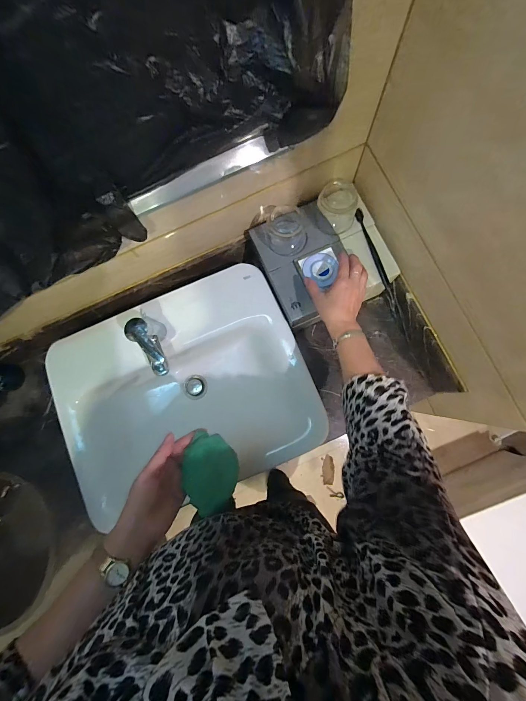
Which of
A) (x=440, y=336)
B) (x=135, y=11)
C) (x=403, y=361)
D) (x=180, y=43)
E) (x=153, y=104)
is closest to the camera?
(x=135, y=11)

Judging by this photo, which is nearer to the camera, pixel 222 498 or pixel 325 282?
pixel 222 498

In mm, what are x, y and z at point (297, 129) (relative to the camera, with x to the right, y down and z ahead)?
(43, -280, 367)

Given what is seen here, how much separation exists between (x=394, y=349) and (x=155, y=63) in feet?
2.17

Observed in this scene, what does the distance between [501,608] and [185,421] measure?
657 millimetres

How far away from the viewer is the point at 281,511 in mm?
523

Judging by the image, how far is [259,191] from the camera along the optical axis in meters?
0.57

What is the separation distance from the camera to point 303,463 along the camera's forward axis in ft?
4.30

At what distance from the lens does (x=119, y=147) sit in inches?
14.28

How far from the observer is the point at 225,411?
73.7 cm

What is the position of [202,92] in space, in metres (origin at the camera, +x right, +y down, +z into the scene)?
(-0.067, -0.286, 0.321)

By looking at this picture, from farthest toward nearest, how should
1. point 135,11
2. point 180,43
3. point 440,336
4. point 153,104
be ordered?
1. point 440,336
2. point 153,104
3. point 180,43
4. point 135,11

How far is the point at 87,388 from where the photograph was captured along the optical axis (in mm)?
652

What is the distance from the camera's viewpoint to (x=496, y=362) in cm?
48.6

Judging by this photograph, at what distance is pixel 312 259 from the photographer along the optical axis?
610mm

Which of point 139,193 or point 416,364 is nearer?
point 139,193

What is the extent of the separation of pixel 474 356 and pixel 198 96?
58.3 cm

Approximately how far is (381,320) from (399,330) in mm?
46

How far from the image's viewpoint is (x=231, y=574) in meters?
0.25

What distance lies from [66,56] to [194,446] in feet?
1.47

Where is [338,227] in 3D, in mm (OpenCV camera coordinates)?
(161, -263, 620)

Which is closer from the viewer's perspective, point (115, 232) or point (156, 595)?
point (156, 595)

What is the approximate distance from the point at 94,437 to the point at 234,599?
56.3cm
